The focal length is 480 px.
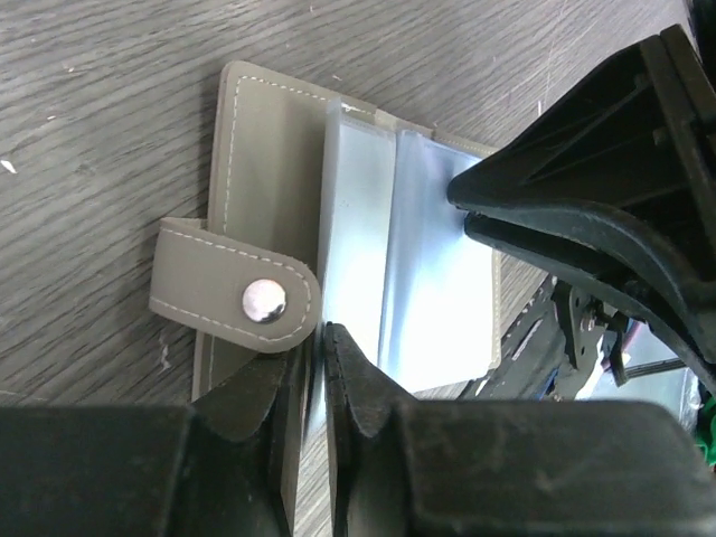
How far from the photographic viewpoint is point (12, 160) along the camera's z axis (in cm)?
9.3

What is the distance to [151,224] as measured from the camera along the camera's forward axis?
11.6cm

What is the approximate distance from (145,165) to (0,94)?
3.2cm

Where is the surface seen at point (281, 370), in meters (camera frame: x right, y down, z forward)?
(-0.016, 0.021, 0.099)

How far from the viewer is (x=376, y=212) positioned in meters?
0.166

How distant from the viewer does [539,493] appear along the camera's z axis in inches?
1.24

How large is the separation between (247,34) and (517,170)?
9.9 cm

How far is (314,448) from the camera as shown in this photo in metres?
0.169

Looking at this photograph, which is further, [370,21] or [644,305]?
[370,21]

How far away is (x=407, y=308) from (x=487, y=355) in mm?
73

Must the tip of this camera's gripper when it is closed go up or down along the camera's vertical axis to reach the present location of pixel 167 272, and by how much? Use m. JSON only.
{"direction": "up", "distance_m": 0.018}

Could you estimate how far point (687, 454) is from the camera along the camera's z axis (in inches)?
1.34

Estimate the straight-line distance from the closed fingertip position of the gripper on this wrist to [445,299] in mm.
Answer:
75

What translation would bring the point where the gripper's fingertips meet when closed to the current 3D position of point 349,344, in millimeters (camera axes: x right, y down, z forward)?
(12, -1, -31)

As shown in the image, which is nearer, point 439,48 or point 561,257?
point 561,257

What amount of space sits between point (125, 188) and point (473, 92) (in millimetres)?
162

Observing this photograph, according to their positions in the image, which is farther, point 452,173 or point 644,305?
point 452,173

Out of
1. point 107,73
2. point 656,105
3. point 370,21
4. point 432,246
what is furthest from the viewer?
point 432,246

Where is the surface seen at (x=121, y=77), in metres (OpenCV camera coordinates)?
(-0.055, -0.044, 0.107)

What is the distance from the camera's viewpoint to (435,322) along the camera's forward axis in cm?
20.0

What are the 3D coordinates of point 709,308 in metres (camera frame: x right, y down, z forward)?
(0.064, 0.007, 0.093)

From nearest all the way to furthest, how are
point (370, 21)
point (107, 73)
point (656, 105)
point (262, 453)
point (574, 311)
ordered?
point (262, 453) < point (107, 73) < point (656, 105) < point (370, 21) < point (574, 311)

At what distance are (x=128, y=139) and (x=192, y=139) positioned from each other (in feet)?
0.056

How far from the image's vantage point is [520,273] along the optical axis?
0.894 ft

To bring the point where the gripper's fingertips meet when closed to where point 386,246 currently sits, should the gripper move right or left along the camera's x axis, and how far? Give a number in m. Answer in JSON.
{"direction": "right", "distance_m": 0.024}

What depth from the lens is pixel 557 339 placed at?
0.319 m

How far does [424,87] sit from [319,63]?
56 mm
